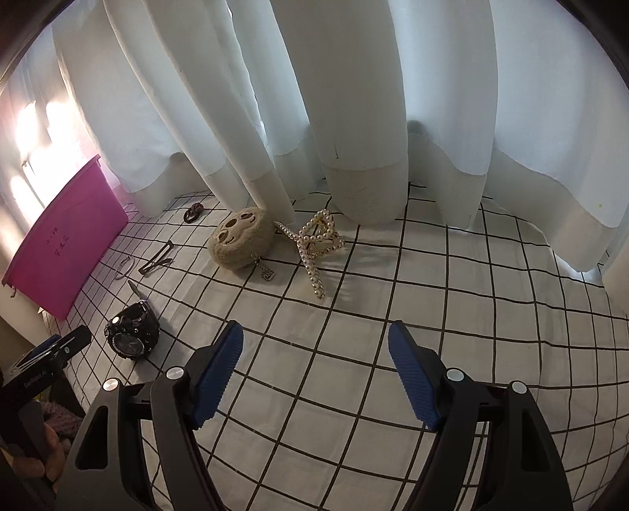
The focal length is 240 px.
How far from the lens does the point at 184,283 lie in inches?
10.27

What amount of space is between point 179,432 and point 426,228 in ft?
0.839

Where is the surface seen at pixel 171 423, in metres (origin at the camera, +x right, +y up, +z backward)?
(-0.041, -0.045, -0.049)

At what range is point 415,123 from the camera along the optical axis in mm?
221

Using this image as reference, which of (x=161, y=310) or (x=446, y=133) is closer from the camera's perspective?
(x=446, y=133)

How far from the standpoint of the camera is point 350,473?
118 mm

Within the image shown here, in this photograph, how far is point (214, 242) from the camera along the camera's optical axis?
0.233 m

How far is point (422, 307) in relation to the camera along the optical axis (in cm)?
18.4

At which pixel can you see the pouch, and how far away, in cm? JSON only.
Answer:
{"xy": [240, 239], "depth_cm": 22.7}

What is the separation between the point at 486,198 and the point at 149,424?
1.488ft

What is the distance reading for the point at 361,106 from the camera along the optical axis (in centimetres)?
15.9

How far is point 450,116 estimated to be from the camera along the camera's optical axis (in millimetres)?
156

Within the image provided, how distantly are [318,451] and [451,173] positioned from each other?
258mm

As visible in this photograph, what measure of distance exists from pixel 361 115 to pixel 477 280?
174 millimetres

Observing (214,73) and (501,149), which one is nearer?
(214,73)

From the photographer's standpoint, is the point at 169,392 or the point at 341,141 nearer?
the point at 169,392

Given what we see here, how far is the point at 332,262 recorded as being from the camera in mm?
234

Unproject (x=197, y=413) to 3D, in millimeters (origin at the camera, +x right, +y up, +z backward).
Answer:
(-38, -47, -60)
